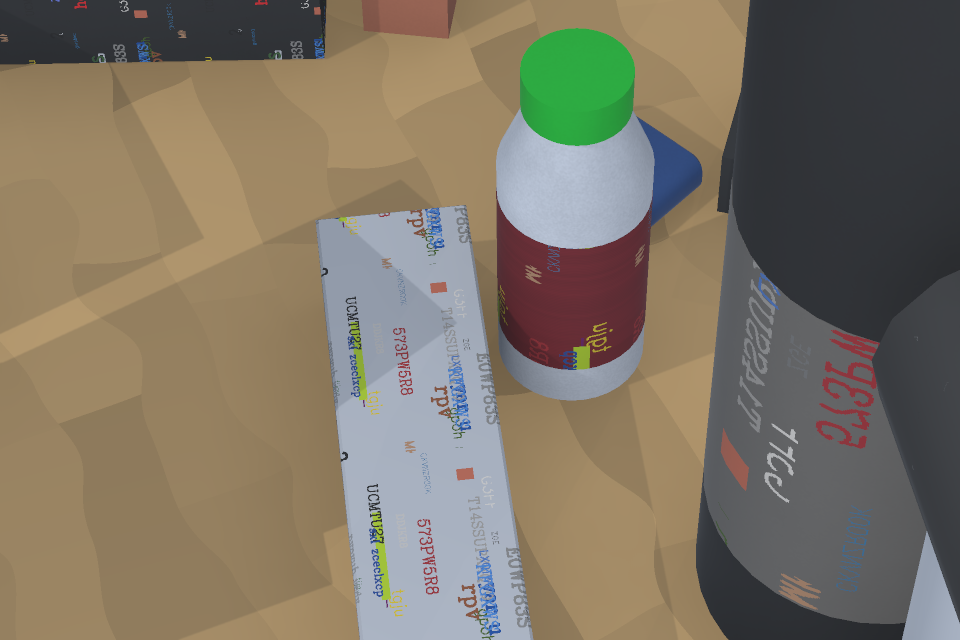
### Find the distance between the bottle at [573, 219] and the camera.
26.7 in

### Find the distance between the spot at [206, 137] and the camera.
31.8 in

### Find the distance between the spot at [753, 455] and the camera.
24.4 in

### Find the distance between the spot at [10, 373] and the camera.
29.5 in

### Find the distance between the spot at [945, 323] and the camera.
20.1 in

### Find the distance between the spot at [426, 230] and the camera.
28.8 in

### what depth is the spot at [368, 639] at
25.6 in

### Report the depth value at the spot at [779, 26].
20.3 in

